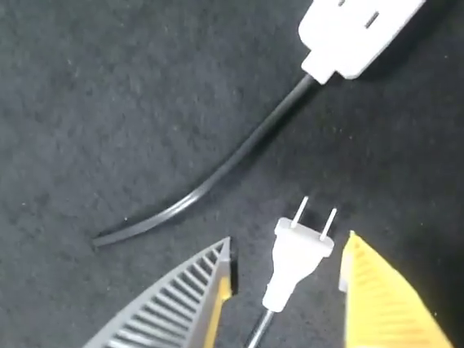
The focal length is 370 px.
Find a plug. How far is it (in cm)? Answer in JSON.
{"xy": [299, 246], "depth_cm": 15.0}
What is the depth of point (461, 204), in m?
0.148
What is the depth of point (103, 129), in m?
0.171
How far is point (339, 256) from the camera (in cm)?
15.9
